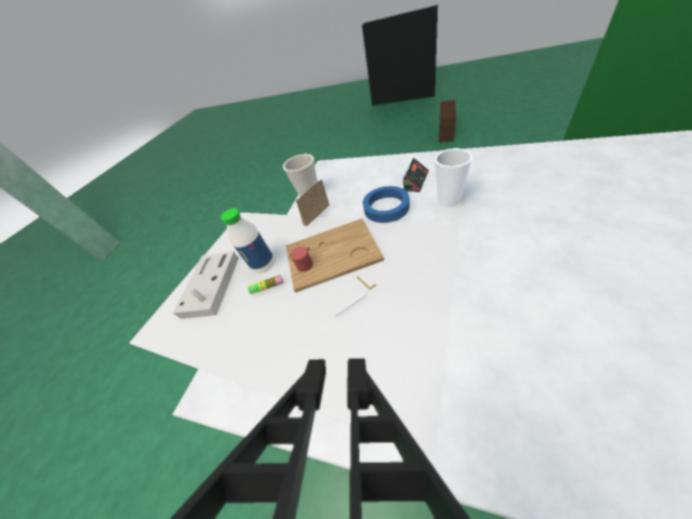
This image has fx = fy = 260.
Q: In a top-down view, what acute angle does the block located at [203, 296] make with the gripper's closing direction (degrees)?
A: 89
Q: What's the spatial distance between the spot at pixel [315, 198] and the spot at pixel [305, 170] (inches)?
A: 2.8
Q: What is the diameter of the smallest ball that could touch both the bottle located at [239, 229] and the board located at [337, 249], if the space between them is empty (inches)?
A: 1.1
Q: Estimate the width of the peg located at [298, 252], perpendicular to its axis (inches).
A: 1.3
